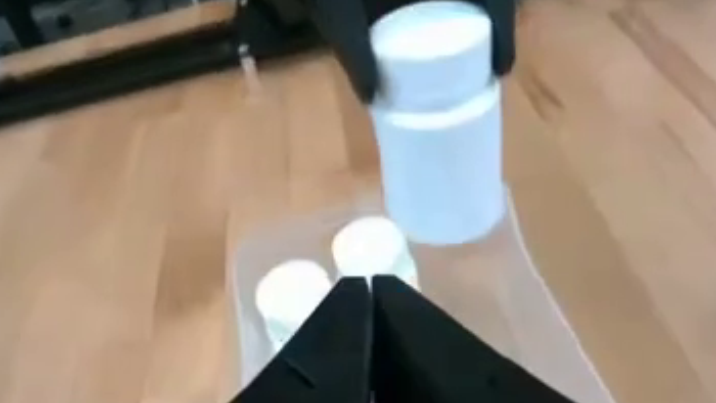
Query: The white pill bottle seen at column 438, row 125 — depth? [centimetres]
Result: 19.4 centimetres.
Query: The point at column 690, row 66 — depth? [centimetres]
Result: 50.8 centimetres.
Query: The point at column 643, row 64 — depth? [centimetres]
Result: 52.1 centimetres.
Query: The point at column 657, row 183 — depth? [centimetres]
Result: 42.7 centimetres.
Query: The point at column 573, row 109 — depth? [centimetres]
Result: 49.7 centimetres.
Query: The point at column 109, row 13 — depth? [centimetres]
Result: 300.2 centimetres.
